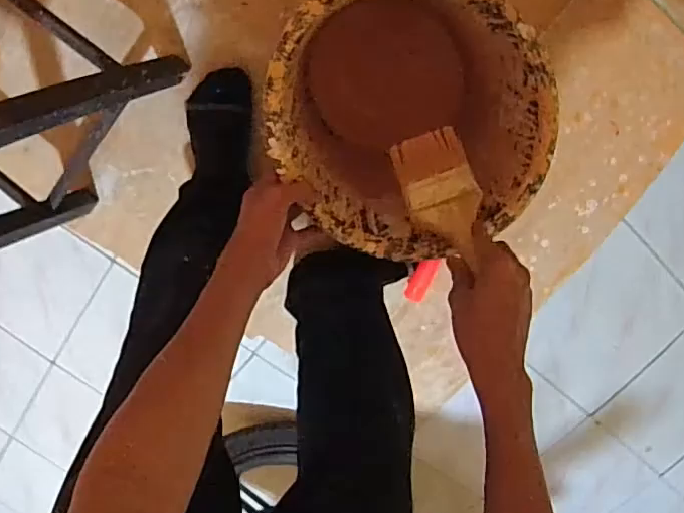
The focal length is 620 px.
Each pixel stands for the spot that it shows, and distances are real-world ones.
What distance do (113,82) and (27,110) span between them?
0.408 feet

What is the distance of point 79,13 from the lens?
32.49 inches

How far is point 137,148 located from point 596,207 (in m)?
0.734

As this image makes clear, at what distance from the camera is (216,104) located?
88.5 cm

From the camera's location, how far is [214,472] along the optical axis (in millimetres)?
562

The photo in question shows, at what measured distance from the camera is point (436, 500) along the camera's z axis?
108.3 centimetres

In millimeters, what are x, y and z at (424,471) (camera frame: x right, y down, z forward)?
(163, 387, 1091)

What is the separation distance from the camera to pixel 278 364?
1.074 meters

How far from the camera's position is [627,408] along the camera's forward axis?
1.108 meters

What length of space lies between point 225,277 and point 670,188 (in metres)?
0.764

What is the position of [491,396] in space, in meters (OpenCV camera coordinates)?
(0.118, 0.104, 0.461)

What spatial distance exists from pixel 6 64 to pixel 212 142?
37.1cm

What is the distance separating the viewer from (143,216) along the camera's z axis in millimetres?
992

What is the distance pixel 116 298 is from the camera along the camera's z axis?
3.461 feet

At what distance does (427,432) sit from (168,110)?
0.708m

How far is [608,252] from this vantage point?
95.9cm

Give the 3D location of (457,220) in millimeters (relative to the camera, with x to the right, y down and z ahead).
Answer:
(109, -34, 575)
